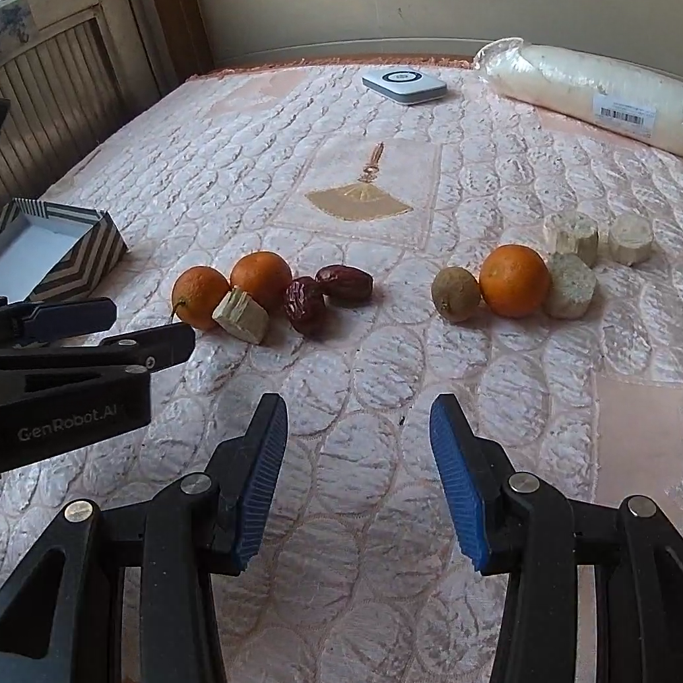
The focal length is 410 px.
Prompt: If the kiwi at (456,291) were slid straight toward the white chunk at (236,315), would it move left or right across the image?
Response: Left

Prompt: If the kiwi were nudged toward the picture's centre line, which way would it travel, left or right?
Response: Left

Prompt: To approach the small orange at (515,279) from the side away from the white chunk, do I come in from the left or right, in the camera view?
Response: Right

